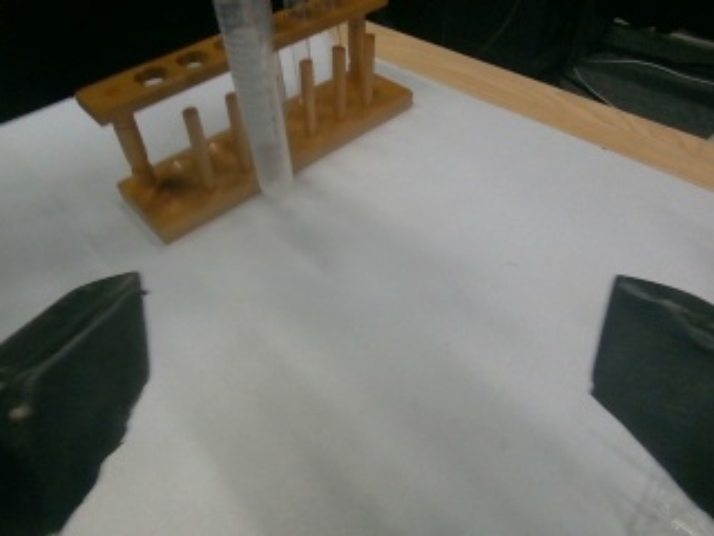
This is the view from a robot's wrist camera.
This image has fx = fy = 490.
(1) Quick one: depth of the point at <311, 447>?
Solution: 22.4 cm
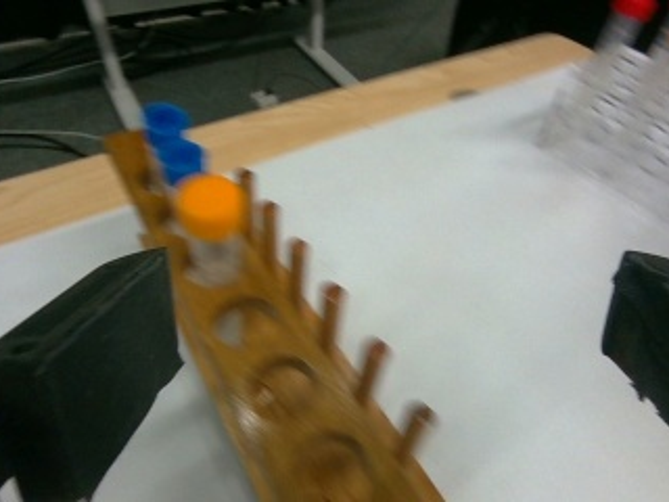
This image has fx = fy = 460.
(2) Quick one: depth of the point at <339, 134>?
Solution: 43.0 cm
